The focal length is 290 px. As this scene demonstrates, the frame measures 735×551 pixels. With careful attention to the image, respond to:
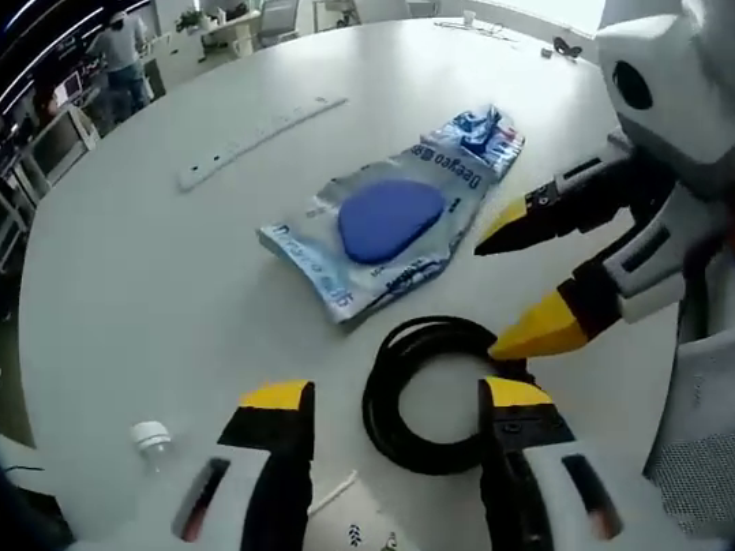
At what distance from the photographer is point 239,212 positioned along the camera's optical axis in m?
0.280

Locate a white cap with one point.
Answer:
[152,439]

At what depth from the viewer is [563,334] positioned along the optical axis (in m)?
0.105

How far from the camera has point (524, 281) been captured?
22.5 centimetres

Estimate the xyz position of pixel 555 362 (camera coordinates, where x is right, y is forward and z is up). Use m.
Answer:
(0.146, 0.185, -0.072)

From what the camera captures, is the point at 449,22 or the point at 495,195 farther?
the point at 449,22

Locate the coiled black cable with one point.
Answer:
(431, 393)

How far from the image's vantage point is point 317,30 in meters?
2.188

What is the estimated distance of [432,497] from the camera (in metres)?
0.144

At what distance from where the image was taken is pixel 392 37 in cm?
69.9

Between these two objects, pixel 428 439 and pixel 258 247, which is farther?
pixel 258 247

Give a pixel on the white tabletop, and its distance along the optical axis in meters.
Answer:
[157, 288], 0.233 meters

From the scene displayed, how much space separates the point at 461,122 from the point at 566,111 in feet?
1.065

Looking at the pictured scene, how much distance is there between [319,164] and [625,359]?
38.5 centimetres

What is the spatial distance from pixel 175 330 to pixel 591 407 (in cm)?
35.5

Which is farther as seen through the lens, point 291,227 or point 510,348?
point 291,227

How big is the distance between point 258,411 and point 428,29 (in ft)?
4.290

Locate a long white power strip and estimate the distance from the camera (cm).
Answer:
[259,139], 35.4 cm

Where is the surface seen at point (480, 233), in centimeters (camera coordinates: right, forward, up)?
(10.6, 25.4, 3.9)

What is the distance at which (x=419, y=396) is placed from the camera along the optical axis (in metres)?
0.183

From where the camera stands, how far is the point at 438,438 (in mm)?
166
